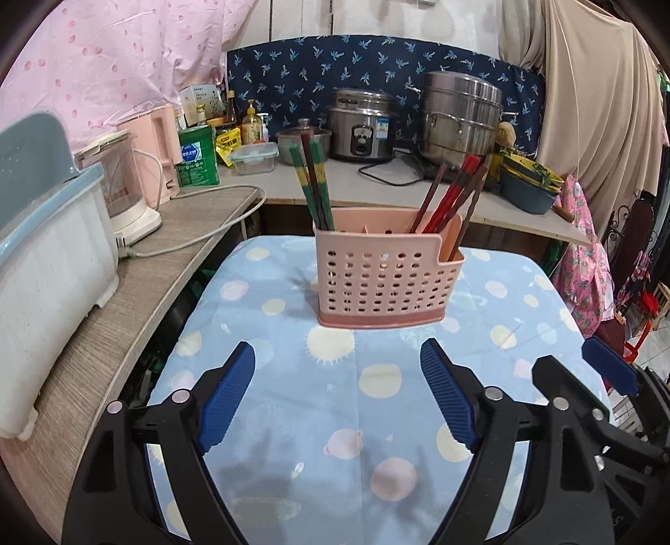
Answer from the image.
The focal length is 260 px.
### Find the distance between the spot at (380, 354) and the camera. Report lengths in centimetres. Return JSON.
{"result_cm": 31.2}

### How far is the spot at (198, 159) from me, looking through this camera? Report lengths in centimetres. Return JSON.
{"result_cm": 57.7}

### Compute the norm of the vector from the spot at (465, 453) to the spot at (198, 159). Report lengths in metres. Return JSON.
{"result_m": 0.808}

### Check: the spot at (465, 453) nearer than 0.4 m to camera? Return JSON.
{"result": true}

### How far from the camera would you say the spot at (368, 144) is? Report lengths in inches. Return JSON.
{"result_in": 30.5}

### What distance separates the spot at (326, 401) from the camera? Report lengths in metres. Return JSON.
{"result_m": 0.262}

